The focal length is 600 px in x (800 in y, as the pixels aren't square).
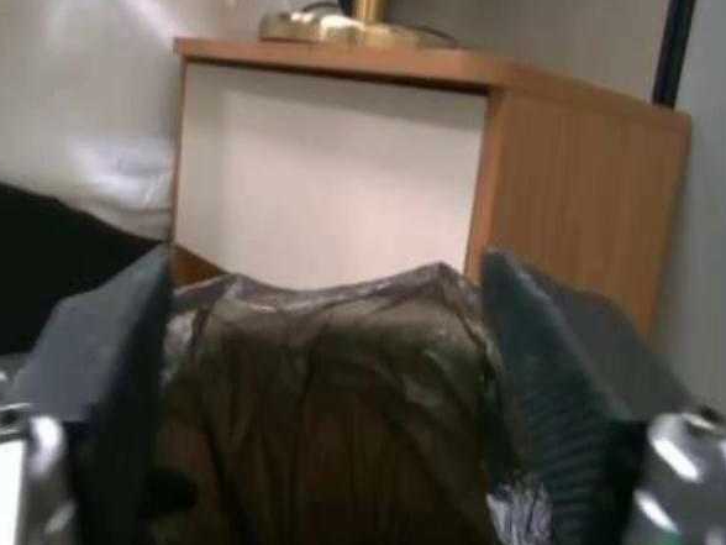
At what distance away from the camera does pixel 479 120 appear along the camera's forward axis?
1.143ft

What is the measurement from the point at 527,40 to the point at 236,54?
0.35 metres

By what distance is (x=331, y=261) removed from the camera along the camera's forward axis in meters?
0.44

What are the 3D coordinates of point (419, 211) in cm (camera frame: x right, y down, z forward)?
(3.3, -2.8, 38.2)

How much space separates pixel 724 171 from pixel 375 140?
35.0cm

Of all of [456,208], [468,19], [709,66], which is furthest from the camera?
[468,19]

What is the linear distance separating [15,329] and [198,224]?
201mm

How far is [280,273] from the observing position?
484 mm

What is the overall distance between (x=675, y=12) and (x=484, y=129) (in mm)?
338

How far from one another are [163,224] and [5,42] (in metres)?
0.20

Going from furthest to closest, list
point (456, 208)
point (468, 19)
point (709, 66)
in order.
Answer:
point (468, 19)
point (709, 66)
point (456, 208)

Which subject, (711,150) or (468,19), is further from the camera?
(468,19)

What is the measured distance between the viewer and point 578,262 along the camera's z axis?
46.5cm

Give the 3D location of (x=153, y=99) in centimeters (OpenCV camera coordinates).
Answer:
(-21.9, -13.6, 60.5)

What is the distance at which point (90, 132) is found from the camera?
1.864 ft

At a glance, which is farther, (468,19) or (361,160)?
(468,19)

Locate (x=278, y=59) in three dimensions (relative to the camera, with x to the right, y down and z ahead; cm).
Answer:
(-6.6, -12.2, 45.7)

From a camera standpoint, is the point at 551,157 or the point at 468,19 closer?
the point at 551,157

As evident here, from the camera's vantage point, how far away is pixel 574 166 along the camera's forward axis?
0.43m

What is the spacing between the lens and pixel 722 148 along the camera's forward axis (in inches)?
22.51

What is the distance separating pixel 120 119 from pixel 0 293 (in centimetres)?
17.6

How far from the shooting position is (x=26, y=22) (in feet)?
1.69

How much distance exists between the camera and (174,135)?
24.40 inches
